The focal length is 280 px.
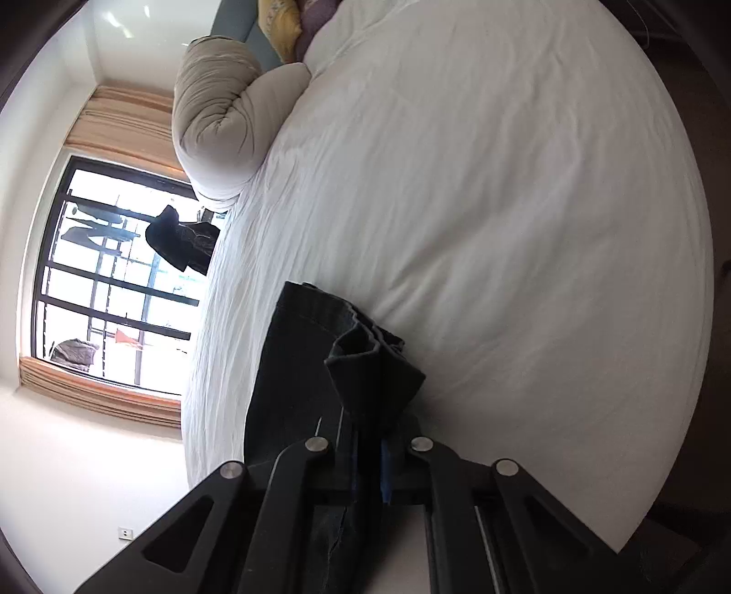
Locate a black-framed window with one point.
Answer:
(110,283)

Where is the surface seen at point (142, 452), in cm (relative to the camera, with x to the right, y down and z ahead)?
(-158.3, 97.4, 133.6)

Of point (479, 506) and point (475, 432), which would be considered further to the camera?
point (475, 432)

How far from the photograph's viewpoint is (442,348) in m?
0.119

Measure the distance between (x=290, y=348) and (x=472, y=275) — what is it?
13.9 centimetres

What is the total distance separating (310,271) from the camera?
0.801 ft

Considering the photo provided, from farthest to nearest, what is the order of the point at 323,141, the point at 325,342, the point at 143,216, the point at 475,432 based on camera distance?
1. the point at 143,216
2. the point at 323,141
3. the point at 325,342
4. the point at 475,432

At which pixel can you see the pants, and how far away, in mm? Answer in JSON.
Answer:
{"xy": [366, 366], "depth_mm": 89}

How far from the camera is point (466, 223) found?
121 millimetres

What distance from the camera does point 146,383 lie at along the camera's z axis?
101.39 inches

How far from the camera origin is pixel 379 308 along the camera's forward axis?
0.159m

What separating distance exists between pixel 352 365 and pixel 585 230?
9.6 centimetres

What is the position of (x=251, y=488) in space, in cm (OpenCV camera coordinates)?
(-3.2, 4.9, 6.4)

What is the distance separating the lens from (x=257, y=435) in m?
0.217

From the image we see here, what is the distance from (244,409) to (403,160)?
0.327 m

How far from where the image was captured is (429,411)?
0.116 meters

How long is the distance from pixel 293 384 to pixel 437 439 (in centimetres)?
11.7

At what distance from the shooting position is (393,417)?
0.091 metres

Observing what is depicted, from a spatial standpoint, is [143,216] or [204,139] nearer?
[204,139]
